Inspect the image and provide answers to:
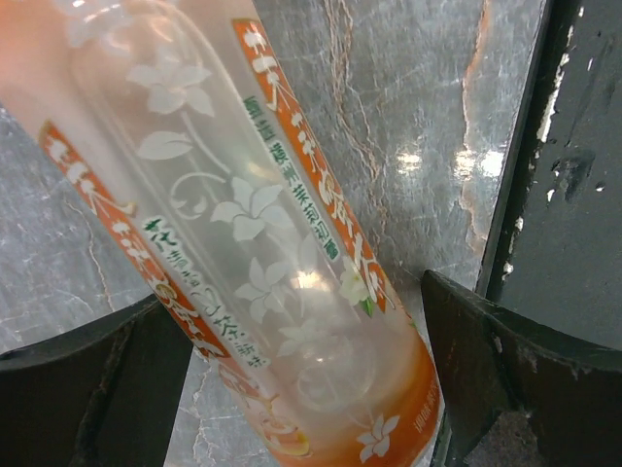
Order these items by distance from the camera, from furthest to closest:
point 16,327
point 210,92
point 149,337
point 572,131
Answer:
1. point 16,327
2. point 572,131
3. point 149,337
4. point 210,92

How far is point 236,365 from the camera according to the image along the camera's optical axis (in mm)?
96

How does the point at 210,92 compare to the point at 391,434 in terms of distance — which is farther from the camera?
the point at 391,434

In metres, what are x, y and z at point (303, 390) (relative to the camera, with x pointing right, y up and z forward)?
(-0.003, -0.040, 0.098)

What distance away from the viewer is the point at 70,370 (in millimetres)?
70

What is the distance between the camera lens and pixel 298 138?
90 millimetres

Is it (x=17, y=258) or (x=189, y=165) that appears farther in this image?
(x=17, y=258)

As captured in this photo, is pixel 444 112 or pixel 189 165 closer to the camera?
pixel 189 165

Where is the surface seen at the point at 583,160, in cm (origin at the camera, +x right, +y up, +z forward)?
(9.0, 2.5, 12.7)

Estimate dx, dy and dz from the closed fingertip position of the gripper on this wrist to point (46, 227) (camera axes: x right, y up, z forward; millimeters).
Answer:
(-112, 22, 8)

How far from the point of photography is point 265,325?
9.2cm

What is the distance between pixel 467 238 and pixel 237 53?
0.350ft

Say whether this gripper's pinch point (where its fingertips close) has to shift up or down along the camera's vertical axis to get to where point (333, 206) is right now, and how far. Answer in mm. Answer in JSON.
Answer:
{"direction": "up", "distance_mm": 26}

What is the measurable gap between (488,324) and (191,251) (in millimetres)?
74

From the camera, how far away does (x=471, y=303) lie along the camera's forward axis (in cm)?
11.1

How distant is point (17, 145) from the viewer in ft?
0.470

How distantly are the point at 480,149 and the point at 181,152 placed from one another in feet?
0.328

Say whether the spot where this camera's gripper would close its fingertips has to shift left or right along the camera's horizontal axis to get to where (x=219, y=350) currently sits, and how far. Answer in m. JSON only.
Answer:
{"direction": "left", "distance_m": 0.023}

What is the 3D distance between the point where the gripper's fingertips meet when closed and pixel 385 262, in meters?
0.030

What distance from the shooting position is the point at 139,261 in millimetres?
88

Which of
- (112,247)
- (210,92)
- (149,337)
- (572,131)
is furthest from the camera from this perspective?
(112,247)

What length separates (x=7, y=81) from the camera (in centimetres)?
7.2

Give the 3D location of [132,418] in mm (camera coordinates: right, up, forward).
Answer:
(-46, -45, 93)

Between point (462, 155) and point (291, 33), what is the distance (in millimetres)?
70

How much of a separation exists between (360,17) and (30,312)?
0.192m

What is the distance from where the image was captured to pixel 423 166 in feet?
0.440

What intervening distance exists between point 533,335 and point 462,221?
0.061 m
